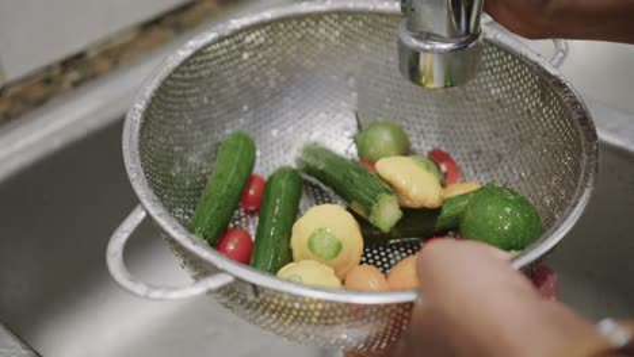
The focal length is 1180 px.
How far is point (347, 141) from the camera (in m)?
0.789
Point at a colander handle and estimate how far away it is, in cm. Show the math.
Location: (145, 287)
Edge pixels: (109, 244), (212, 291)
Apparent size = √((212 − 109)² + (291 − 244)²) = 113 px
True size ≈ 5.7 cm
Distance = focal length × true size / apparent size = 1180 × 5.7 / 113 = 59.5 cm
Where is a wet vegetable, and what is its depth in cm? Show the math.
Location: (500, 219)
Edge pixels: (465, 211), (541, 227)
Apparent size = √((541 − 465)² + (227 − 211)²) = 78 px
True size ≈ 4.4 cm
Distance = focal length × true size / apparent size = 1180 × 4.4 / 78 = 66.6 cm
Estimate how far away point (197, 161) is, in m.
0.751
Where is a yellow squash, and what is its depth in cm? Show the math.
Location: (328, 238)
Edge pixels: (296, 222), (361, 256)
Apparent size = √((361 − 296)² + (256 − 222)²) = 73 px
True size ≈ 4.2 cm
Distance = focal length × true size / apparent size = 1180 × 4.2 / 73 = 67.9 cm
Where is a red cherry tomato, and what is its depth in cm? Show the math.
Location: (252, 194)
Edge pixels: (247, 211), (258, 175)
Apparent size = √((258 − 247)² + (211 − 175)²) = 38 px
True size ≈ 2.4 cm
Distance = focal length × true size / apparent size = 1180 × 2.4 / 38 = 74.5 cm
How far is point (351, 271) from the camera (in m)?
0.674
